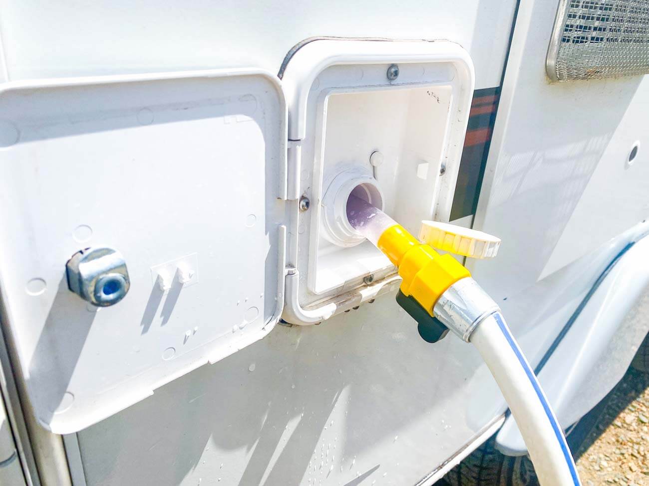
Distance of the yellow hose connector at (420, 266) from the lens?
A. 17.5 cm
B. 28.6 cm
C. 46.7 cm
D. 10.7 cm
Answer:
C
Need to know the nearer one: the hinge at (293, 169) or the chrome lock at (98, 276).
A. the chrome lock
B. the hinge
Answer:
A
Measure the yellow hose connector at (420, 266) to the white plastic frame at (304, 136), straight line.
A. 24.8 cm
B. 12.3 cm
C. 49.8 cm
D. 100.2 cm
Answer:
B
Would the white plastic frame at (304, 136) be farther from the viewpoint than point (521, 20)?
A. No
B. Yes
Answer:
A
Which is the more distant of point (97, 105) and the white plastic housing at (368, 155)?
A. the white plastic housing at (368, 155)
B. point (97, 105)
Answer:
A
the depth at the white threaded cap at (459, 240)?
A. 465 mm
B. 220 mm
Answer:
A
